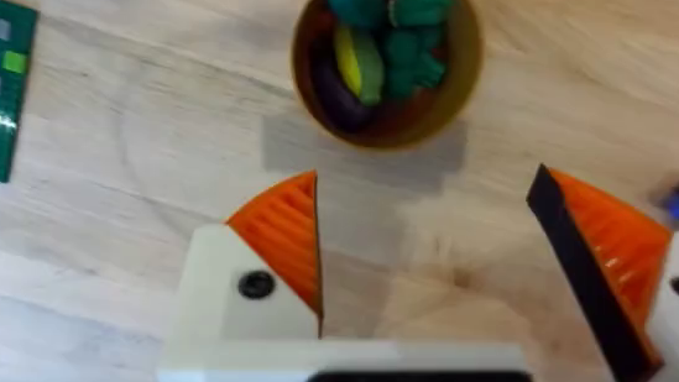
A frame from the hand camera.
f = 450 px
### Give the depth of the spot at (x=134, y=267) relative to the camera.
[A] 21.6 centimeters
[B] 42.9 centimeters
B

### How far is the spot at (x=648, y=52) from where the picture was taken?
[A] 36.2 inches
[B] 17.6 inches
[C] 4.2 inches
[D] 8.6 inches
B

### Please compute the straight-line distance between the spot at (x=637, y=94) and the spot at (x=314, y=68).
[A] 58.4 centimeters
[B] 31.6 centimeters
B

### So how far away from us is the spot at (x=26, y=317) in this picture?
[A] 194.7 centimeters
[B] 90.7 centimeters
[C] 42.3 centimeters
C

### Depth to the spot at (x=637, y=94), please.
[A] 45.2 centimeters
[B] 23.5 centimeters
A

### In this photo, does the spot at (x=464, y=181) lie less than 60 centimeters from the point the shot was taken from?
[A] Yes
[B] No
A

